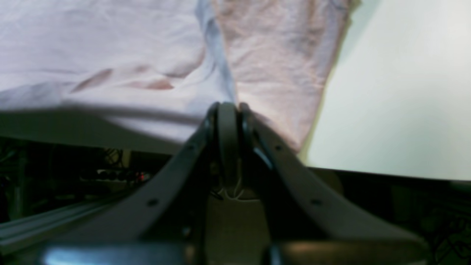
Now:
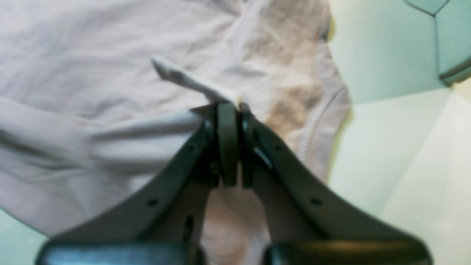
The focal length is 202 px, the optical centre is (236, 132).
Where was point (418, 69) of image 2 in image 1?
out of view
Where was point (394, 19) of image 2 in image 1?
out of view
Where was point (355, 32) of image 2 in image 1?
out of view
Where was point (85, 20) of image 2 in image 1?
out of view
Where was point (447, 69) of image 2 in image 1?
out of view
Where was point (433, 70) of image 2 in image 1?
out of view
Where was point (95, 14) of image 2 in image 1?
out of view
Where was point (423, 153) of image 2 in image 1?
out of view
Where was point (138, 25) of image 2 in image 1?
out of view
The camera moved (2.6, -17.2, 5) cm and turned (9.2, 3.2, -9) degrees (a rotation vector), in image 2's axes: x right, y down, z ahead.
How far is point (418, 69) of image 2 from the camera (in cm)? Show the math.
Same point in image 1: out of view, so can't triangulate
Depth ~ 23.3 cm
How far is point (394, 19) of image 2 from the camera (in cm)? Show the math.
Same point in image 1: out of view, so can't triangulate
Depth ~ 24.8 cm
